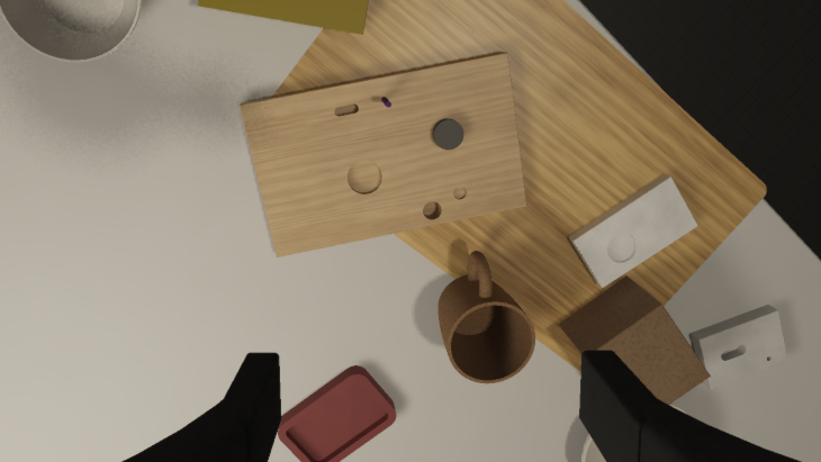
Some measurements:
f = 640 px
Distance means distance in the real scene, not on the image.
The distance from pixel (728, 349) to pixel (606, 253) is 15.8 cm.
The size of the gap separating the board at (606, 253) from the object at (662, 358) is 0.9 cm.
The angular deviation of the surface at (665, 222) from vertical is 90°.
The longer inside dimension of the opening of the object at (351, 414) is 8.3 cm.
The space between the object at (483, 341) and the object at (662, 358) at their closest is 4.9 cm.
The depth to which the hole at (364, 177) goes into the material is 0.6 cm.
